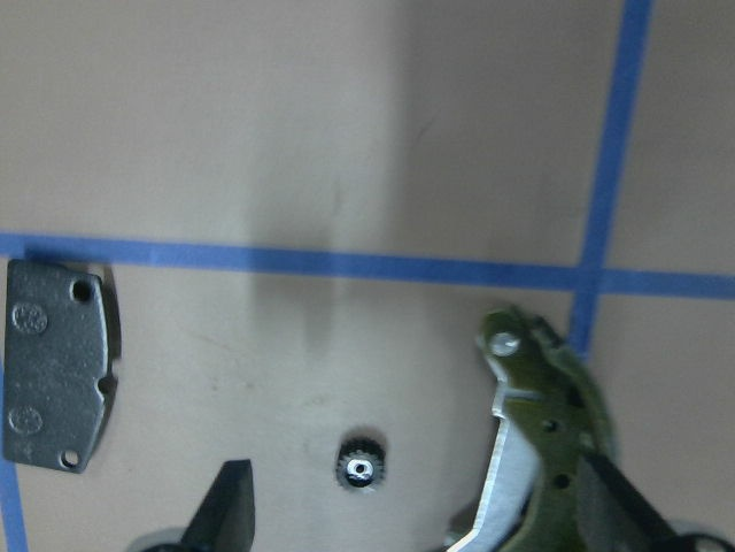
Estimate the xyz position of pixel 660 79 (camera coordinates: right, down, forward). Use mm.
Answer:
(116, -79, 212)

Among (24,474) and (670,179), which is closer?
(670,179)

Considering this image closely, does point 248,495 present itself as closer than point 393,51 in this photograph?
Yes

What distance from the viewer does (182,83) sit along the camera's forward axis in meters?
0.22

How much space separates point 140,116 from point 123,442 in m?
0.16

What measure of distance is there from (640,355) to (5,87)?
29.9 centimetres

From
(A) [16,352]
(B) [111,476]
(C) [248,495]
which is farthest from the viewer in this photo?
(B) [111,476]

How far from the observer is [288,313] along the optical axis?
0.24m

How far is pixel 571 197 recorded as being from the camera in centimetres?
22.4

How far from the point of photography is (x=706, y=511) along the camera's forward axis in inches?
10.29

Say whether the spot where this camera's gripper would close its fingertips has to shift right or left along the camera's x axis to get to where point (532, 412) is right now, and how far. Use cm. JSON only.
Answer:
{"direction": "right", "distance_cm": 5.5}

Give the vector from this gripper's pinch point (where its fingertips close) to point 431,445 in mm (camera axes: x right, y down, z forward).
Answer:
(16, 22, 93)

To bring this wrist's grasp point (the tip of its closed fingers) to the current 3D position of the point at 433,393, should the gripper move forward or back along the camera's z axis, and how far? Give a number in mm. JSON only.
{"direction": "forward", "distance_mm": 86}

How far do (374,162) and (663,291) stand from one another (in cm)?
13.7

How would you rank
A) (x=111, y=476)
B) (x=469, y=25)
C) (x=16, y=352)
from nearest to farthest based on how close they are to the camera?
1. (x=469, y=25)
2. (x=16, y=352)
3. (x=111, y=476)

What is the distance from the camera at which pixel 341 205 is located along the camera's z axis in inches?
9.03

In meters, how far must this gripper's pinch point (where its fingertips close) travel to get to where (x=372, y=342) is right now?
0.09

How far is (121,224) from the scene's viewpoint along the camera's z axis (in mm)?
236

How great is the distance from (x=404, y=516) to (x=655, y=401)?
13.1 cm

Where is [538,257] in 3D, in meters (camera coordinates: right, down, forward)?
(0.073, -0.009, 0.231)

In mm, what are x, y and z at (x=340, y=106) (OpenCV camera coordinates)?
(-12, -71, 219)

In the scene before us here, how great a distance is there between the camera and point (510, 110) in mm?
217

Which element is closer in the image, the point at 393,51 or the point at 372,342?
the point at 393,51

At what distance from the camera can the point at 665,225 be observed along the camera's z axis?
0.23 meters

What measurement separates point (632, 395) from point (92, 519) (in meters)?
0.28

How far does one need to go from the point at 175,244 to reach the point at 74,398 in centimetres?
8.9

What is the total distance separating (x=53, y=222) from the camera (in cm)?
23.7
